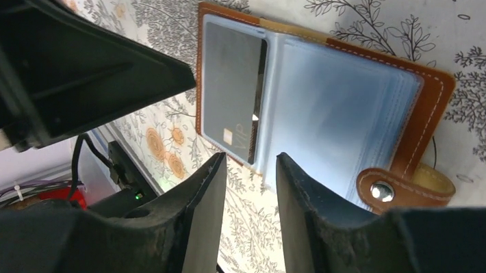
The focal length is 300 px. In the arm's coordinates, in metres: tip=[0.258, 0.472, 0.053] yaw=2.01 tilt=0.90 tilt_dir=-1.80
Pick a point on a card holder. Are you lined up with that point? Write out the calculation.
Card holder: pixel (306, 96)
Where the gripper would land if it went straight down: (287, 139)
Offset right in the image: about 0.012 m
Offset up in the image: about 0.028 m
Image right, in the arm's axes = (cos(yaw), sin(yaw)) = (cos(2.01), sin(2.01)) = (-0.425, 0.905)
Image up, in the arm's axes = (-sin(yaw), cos(yaw)) = (-0.905, -0.425)
Move = offset right * image right + offset up * image up = 0.012 * (-0.425, 0.905) + 0.028 * (-0.905, -0.425) = (-0.030, -0.001) m
Goal = tip + move = (0.258, 0.472) + (-0.030, -0.001) = (0.228, 0.471) m
Length of the move = sqrt((-0.030)^2 + (-0.001)^2) = 0.030 m
Lined up (within 0.02 m)? 0.030 >= 0.02, so no
